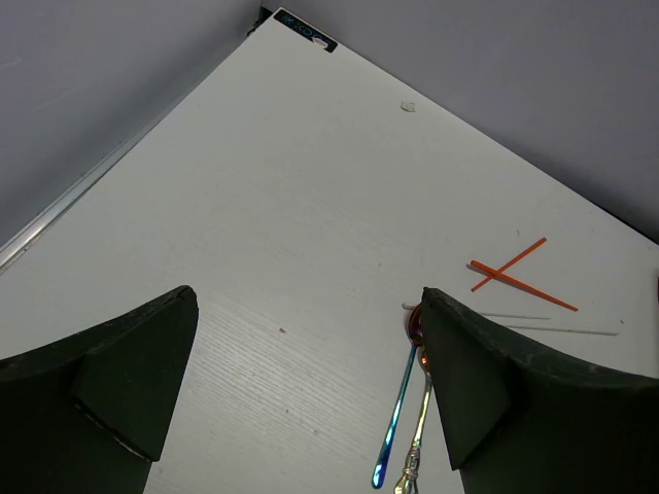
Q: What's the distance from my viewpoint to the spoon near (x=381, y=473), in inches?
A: ~15.6 inches.
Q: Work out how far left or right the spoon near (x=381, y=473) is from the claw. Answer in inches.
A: Right: 2.5 inches.
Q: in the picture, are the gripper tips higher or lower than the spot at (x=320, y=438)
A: Higher.
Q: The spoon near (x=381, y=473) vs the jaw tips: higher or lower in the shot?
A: Lower.
